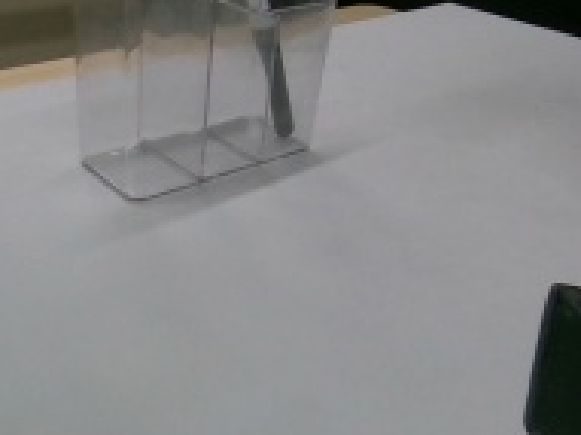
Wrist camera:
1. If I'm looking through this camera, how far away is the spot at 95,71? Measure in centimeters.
31.5 centimeters
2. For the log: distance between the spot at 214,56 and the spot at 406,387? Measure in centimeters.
17.4 centimeters
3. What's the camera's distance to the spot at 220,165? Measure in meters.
0.354 meters
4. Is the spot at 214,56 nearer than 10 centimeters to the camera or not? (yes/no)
no
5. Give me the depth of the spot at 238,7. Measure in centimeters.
31.5 centimeters
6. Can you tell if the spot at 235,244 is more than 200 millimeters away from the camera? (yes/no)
yes
